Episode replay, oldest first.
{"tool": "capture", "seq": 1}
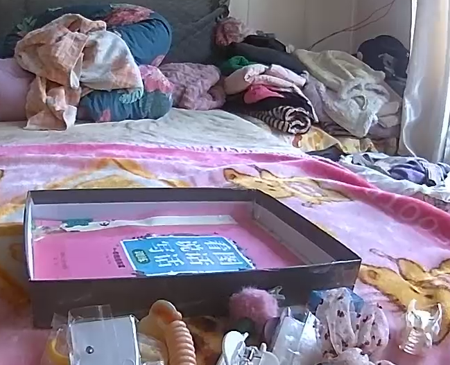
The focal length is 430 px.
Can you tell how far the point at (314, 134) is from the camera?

75.4 inches

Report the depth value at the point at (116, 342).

9.4 inches

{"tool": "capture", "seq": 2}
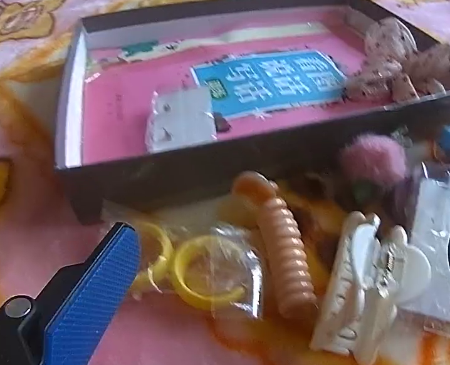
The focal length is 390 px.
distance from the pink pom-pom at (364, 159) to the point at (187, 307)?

4.7 inches

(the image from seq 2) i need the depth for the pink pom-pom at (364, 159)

7.8 inches

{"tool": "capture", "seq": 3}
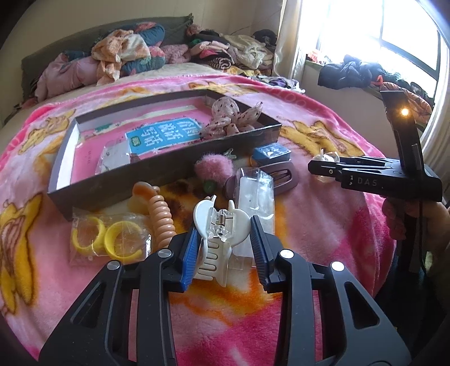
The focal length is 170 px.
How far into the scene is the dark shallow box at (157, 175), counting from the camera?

6.3 inches

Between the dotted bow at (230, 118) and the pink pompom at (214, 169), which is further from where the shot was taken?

the dotted bow

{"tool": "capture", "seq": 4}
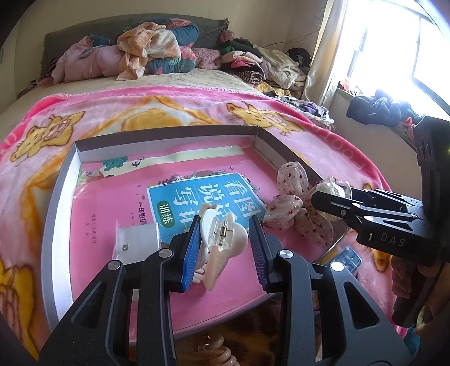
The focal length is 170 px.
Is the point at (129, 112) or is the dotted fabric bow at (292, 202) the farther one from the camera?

the point at (129, 112)

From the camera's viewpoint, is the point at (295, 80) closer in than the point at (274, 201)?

no

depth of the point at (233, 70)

53.2 inches

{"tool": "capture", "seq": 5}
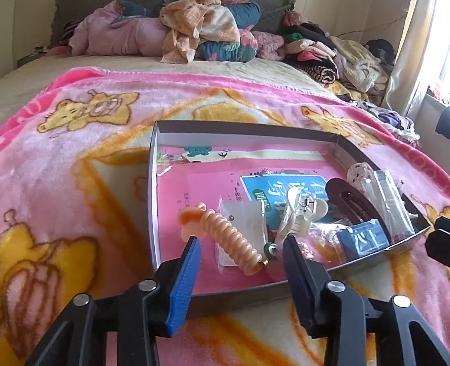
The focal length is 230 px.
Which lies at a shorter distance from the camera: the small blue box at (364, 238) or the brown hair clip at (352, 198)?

the small blue box

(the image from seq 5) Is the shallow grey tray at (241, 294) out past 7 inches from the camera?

no

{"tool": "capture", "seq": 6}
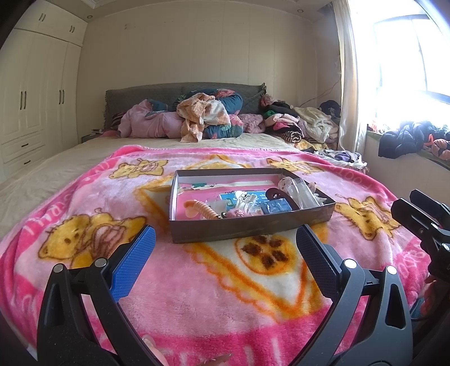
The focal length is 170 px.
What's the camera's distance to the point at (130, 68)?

72.5 inches

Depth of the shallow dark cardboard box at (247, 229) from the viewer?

9.8 inches

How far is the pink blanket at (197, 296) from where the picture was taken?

6.2 inches

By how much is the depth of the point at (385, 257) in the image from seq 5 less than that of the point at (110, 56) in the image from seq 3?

20.6 inches

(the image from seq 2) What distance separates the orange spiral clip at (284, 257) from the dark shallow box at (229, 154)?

2.3 inches

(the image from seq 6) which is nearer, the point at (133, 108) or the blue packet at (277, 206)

the blue packet at (277, 206)

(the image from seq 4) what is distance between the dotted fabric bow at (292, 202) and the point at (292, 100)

58.9 inches

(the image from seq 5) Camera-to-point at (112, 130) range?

12.4 inches

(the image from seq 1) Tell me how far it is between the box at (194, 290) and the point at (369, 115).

67.8 inches

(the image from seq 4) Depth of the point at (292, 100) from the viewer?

53.7 inches

